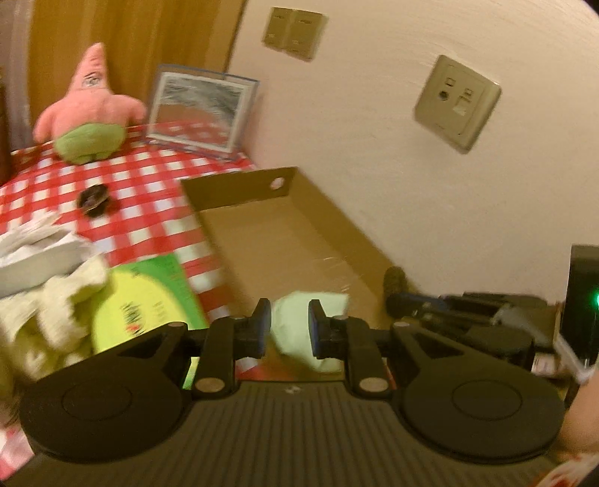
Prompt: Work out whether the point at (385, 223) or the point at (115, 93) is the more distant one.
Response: point at (115, 93)

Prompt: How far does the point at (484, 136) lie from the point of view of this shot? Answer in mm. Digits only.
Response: 233

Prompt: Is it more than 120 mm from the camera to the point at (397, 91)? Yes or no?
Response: yes

